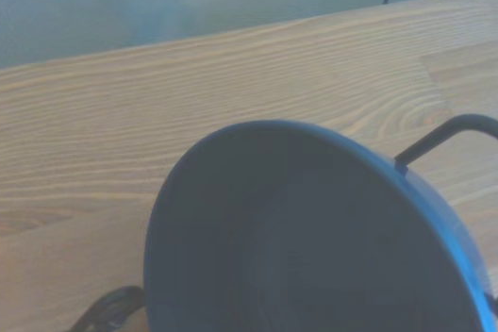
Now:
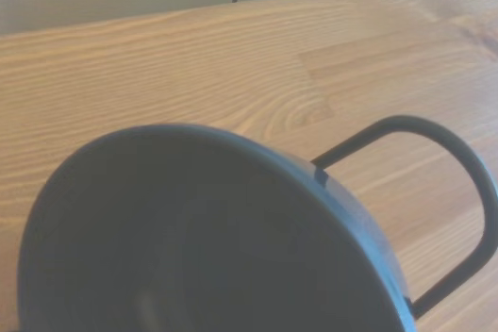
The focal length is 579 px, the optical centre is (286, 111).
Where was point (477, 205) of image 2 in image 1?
out of view
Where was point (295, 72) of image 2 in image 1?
[416, 74]
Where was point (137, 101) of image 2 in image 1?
[259, 99]
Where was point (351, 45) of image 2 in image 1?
[480, 47]
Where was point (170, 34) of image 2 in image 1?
[294, 39]
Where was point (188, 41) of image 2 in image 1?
[310, 46]
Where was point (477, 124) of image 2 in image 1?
out of view
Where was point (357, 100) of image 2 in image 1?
[483, 103]
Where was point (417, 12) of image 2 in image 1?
out of view
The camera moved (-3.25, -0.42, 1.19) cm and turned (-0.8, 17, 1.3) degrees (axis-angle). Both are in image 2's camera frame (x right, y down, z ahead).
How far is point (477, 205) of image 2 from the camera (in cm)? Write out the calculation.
Same point in image 1: out of view, so can't triangulate
Depth ≈ 34.4 cm
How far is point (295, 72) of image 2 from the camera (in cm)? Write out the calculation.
Same point in image 1: (416, 74)
Lens distortion: small
Corrected for the turn = (416, 74) rotated by (0.8, -17, -1.3) degrees = (241, 66)
Disparity in x = 241 − 295 = -54 px
Pixels from centre = 241 − 286 = -45 px
Depth = (focal length × move right − pixels from centre × move ahead) ÷ disparity = (579 × (-3.25) − (-45) × 1.19) ÷ (-54) = (-1881.75 − (-53.55)) ÷ (-54) = -1828.2 ÷ (-54) = 33.9 cm
